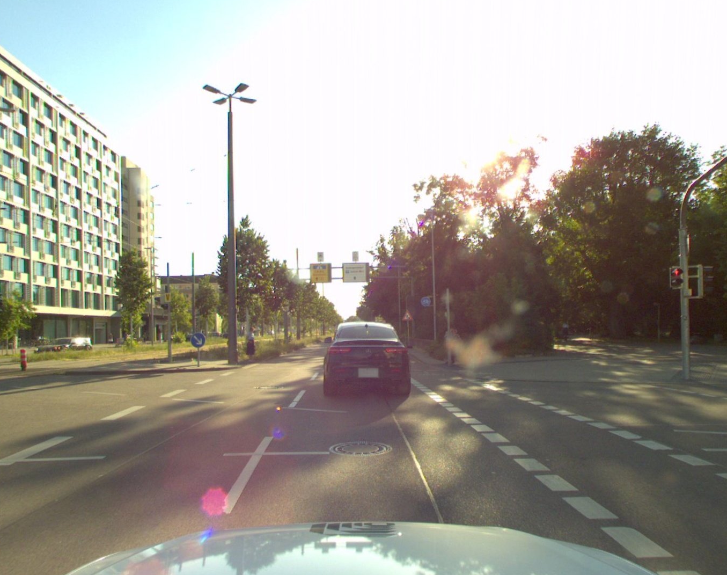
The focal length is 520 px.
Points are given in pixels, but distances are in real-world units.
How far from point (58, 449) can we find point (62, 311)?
6862cm

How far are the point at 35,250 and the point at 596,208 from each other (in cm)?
6111

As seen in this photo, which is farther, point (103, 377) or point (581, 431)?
point (103, 377)

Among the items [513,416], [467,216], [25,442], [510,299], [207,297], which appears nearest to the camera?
[25,442]

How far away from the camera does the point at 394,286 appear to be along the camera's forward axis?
63.4m

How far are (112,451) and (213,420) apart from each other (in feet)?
8.02

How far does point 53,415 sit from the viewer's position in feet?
29.6

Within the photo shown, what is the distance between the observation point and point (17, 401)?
1068 centimetres

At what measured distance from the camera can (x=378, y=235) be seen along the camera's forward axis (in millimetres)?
69764

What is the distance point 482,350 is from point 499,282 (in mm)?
3759

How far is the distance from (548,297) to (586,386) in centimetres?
1910

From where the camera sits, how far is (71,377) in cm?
1658

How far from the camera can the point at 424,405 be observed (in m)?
10.2

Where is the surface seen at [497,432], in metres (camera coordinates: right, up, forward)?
(1.89, -2.04, 7.34)

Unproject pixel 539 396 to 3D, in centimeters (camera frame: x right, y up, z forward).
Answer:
(386, -238, 1145)

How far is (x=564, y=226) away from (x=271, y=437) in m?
45.9

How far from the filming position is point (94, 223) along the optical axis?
75765 millimetres

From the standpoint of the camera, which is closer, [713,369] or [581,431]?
[581,431]

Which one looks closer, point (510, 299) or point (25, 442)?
point (25, 442)

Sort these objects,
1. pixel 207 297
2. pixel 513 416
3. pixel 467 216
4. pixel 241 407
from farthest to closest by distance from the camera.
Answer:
1. pixel 207 297
2. pixel 467 216
3. pixel 241 407
4. pixel 513 416

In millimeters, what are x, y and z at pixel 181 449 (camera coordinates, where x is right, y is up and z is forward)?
(-2304, -2011, 6353)

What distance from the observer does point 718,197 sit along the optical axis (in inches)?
1882

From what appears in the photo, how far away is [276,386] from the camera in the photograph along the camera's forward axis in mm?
13957
